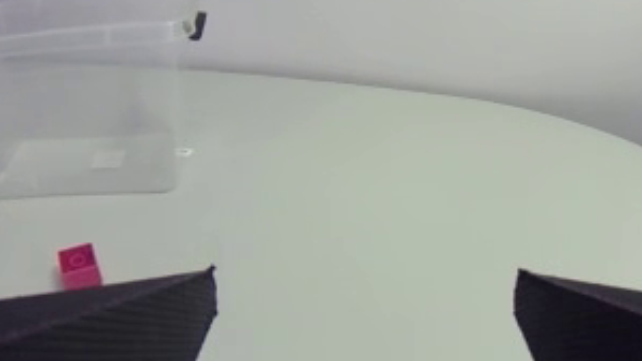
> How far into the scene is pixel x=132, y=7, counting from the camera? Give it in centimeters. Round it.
52 cm
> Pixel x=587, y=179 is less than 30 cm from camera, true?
No
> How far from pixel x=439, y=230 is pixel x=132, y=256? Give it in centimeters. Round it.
28 cm
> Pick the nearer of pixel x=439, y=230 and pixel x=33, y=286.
Pixel x=33, y=286
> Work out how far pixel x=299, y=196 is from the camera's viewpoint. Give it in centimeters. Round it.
49 cm
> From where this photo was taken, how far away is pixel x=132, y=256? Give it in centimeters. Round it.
40 cm
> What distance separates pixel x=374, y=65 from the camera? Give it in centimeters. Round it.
75 cm
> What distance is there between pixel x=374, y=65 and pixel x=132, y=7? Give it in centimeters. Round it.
39 cm
